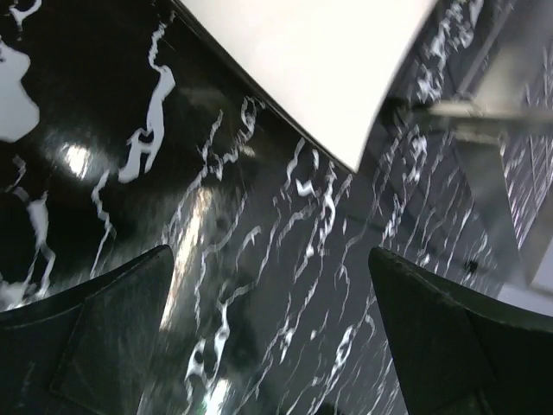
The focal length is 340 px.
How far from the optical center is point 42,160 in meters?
0.125

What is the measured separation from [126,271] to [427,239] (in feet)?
1.152

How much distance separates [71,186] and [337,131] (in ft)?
0.449

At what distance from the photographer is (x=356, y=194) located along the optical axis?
265 mm

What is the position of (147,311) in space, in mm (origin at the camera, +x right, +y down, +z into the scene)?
(-46, 35, 117)

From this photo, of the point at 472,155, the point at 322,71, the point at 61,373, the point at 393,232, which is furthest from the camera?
the point at 393,232

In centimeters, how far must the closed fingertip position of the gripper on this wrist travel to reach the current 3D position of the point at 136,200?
6.7

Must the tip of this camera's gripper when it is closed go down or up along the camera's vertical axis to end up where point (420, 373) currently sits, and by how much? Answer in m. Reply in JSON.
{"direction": "down", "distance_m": 0.029}

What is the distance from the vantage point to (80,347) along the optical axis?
0.077 metres

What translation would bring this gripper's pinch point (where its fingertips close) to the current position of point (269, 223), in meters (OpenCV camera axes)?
(-0.004, -0.011, 0.062)

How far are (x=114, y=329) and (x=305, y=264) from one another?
16.8 centimetres

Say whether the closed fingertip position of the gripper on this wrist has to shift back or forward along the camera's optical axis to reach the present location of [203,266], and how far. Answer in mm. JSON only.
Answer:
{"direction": "forward", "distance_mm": 38}

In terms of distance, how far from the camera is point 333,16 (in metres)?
0.168

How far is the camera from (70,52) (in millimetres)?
121

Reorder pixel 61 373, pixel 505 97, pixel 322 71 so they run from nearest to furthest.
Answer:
pixel 61 373, pixel 322 71, pixel 505 97

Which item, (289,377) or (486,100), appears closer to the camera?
(486,100)

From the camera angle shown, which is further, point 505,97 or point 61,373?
point 505,97

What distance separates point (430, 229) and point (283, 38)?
0.985 ft

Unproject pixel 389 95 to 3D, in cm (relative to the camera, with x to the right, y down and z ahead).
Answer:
(8.5, -8.8, 25.6)

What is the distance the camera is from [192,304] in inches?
7.49

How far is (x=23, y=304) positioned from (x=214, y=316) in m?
0.098

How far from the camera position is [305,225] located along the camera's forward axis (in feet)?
0.770

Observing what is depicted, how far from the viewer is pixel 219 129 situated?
170 millimetres

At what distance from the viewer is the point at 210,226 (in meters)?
0.183

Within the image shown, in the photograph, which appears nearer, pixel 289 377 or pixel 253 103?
pixel 253 103

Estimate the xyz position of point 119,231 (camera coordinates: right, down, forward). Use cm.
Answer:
(-7.1, 0.9, 15.2)
